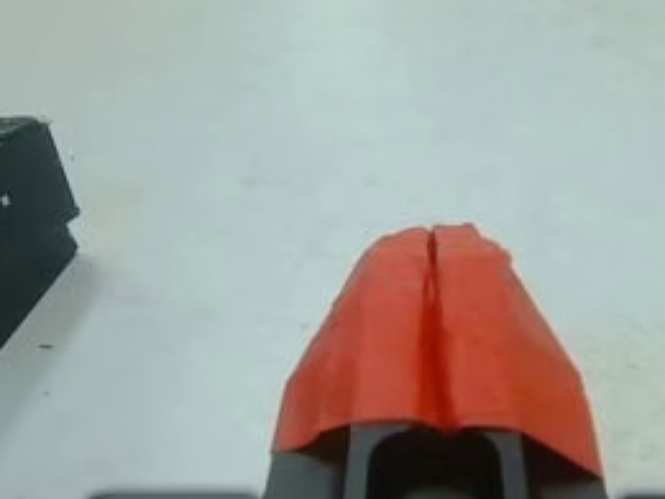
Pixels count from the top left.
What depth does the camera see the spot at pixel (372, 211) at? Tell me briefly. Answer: About 19.5 centimeters from the camera.
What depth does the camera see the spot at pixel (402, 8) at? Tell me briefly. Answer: About 30.9 centimeters from the camera.
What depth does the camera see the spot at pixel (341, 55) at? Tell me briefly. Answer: About 28.0 centimeters from the camera.
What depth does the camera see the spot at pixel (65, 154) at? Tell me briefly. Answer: About 24.7 centimeters from the camera.
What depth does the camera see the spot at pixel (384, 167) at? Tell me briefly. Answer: About 21.2 centimeters from the camera.
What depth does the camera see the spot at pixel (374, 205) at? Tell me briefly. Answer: About 19.6 centimeters from the camera.
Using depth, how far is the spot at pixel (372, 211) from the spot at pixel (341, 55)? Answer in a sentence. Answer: It comes to 10.3 centimeters.
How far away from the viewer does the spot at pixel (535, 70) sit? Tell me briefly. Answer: About 24.8 centimeters from the camera.
